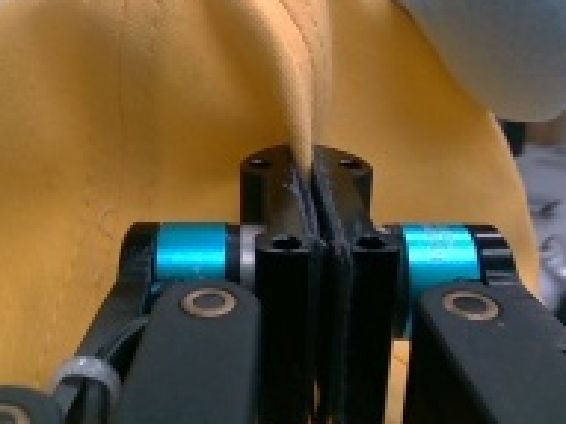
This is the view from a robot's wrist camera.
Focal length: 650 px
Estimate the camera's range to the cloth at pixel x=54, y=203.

Approximately 14.3 cm.

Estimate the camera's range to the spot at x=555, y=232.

Approximately 346.2 cm.

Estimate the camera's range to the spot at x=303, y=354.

Approximately 8.7 cm.

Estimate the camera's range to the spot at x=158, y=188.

Approximately 14.4 cm.

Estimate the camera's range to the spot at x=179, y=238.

Approximately 8.8 cm.

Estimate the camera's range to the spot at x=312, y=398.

Approximately 9.1 cm.

